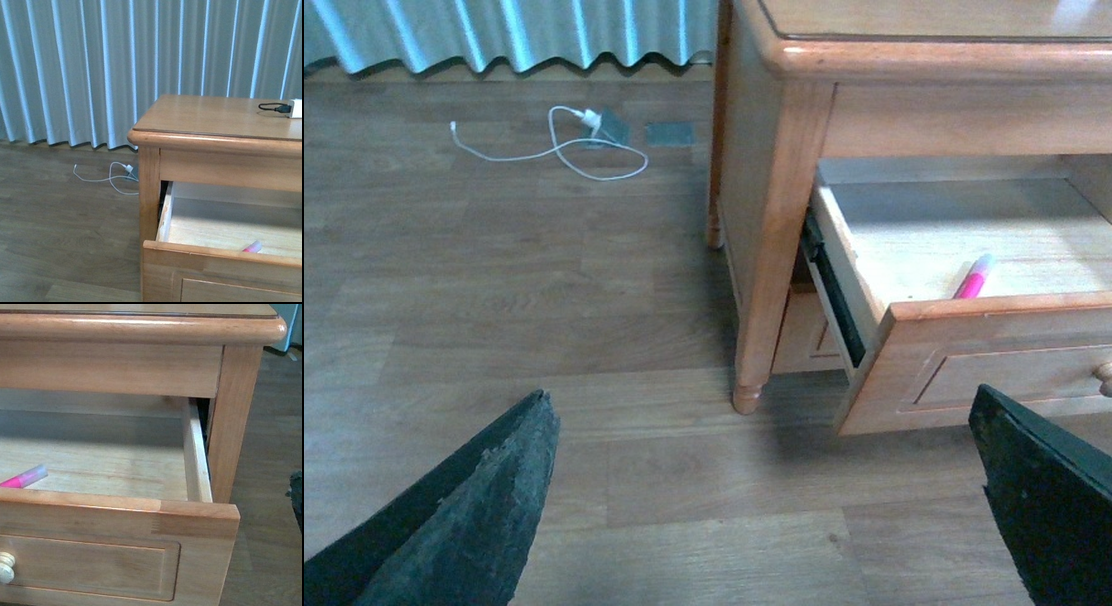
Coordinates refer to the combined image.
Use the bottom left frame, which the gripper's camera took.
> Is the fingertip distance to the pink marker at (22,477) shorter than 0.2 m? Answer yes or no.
No
